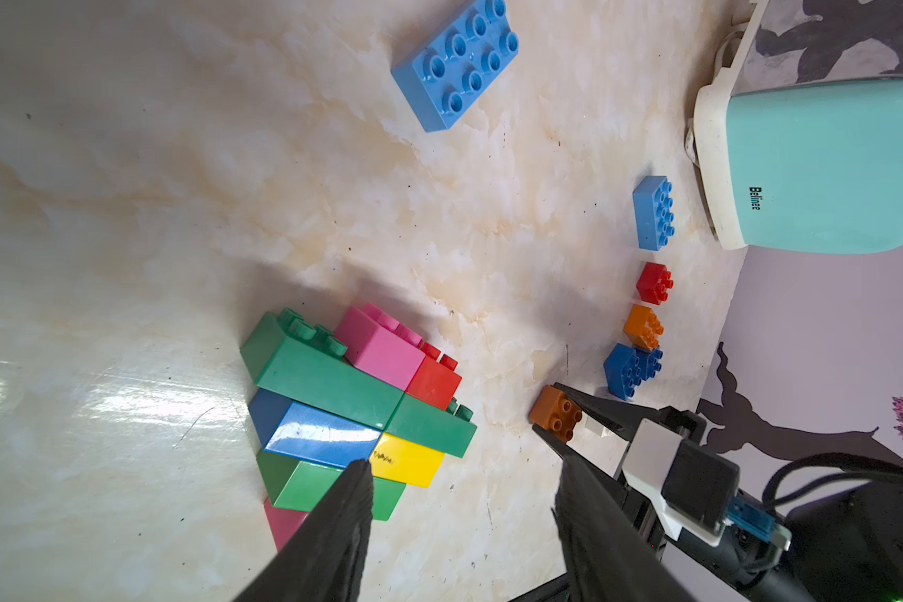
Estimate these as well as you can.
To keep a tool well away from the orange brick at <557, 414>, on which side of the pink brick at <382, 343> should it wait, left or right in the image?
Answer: left
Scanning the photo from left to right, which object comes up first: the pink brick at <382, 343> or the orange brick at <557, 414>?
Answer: the pink brick
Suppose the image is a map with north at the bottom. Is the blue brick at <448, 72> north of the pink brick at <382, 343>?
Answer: no
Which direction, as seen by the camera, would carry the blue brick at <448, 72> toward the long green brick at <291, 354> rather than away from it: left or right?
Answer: left
